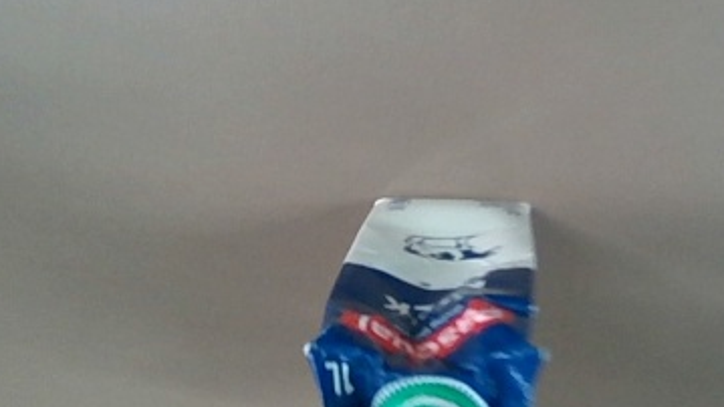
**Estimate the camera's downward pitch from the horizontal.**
75°

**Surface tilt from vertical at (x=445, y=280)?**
0°

